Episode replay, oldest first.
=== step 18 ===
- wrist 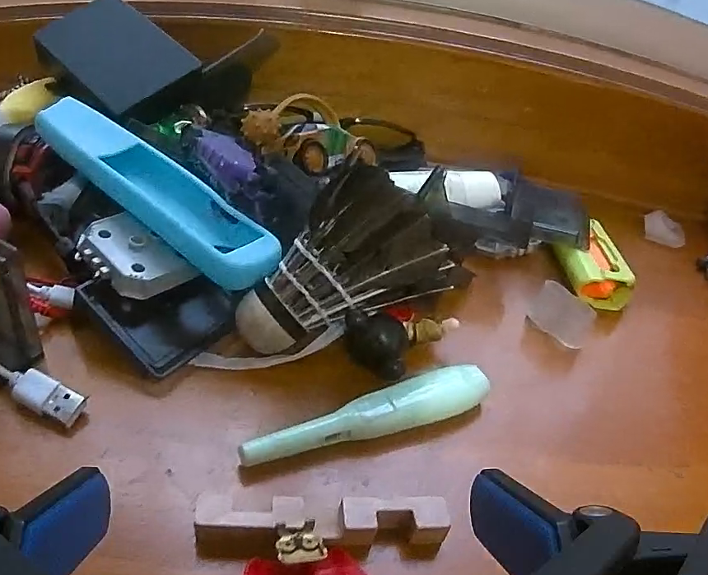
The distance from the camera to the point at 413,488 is 20.1 cm.
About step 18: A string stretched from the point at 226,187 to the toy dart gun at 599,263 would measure 19.8 cm.
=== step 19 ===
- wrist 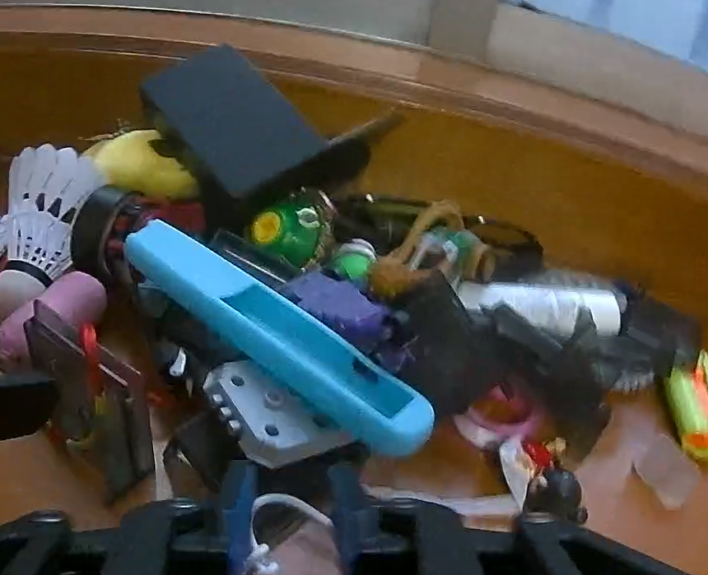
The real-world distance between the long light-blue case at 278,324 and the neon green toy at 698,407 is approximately 21.9 cm.
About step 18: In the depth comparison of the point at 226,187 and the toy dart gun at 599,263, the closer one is the point at 226,187.
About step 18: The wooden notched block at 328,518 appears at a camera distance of 18.6 cm.
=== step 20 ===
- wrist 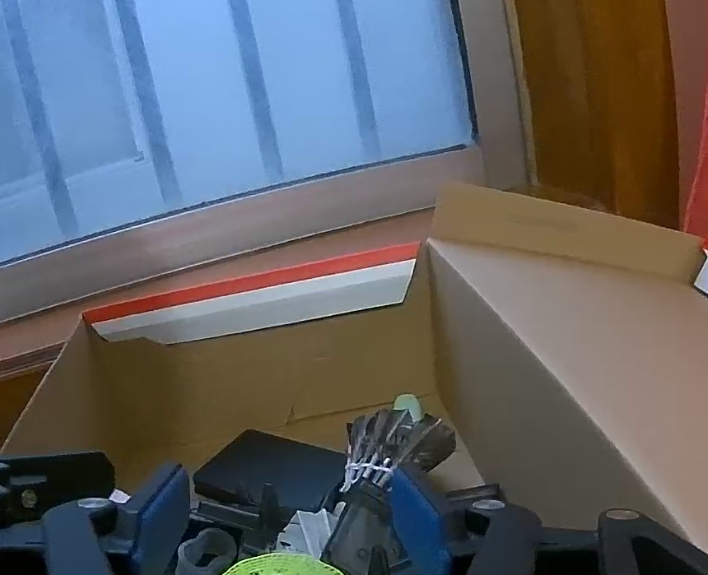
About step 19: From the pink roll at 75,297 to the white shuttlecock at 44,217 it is 5.3 cm.
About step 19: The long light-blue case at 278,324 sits 24.3 cm from the camera.
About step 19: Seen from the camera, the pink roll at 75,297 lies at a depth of 25.0 cm.
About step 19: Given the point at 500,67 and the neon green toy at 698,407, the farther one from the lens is the point at 500,67.
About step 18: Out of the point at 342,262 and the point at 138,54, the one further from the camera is the point at 138,54.
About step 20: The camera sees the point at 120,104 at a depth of 49.5 cm.
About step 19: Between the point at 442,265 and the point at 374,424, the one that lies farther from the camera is the point at 442,265.
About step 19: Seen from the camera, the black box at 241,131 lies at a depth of 29.8 cm.
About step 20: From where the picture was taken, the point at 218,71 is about 51.2 cm away.
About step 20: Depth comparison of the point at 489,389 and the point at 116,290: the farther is the point at 116,290.
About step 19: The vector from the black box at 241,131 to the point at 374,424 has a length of 16.6 cm.
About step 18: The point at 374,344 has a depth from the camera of 23.3 cm.
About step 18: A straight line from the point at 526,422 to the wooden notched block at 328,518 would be 9.3 cm long.
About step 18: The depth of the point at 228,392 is 22.3 cm.
